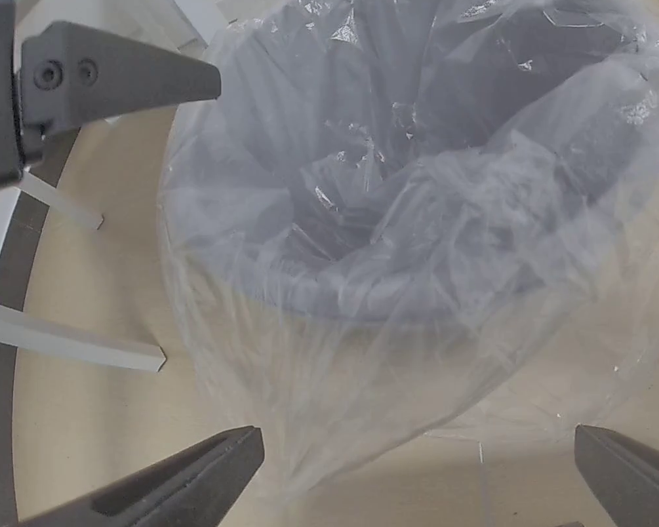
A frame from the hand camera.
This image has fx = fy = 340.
the surface at column 628, row 367 depth (inches):
9
excess range of the surface at column 154, row 237 relative to the surface at column 655, row 392 (inches):
14
the surface at column 141, row 127 depth estimate (inches):
28
the surface at column 413, row 470 distance to camera (inches):
11
camera range to the surface at column 134, row 133 (inches):
28
the surface at column 655, row 438 range from camera (inches):
7
dist the surface at column 413, row 470 to the surface at column 154, row 237 (inches):
20
